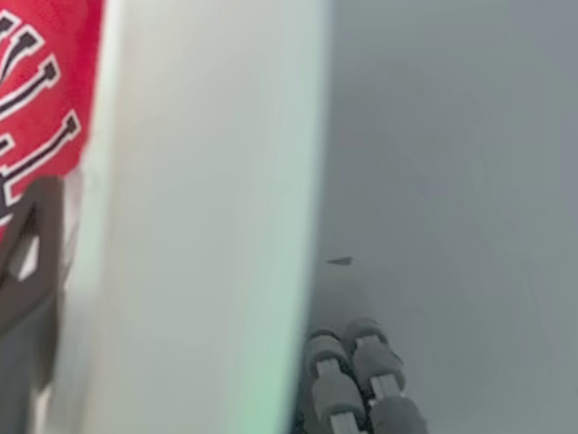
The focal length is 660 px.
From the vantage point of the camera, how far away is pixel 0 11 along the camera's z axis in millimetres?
128

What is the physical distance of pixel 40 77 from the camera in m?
0.130

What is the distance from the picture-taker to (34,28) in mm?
130

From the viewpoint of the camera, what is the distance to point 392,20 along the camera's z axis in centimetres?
33.1
